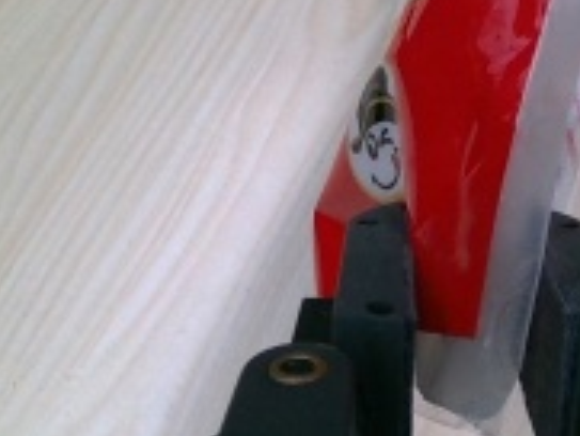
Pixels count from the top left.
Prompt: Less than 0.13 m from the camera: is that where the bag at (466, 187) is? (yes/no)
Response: yes

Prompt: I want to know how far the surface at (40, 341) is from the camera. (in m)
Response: The surface at (40, 341) sits about 0.303 m away.

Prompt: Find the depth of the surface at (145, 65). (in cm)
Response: Roughly 35.7 cm from the viewpoint.

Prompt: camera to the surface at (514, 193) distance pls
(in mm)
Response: 93 mm, roughly.

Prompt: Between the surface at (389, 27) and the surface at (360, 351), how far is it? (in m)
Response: They're about 0.287 m apart.

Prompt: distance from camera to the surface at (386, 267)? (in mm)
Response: About 95 mm.

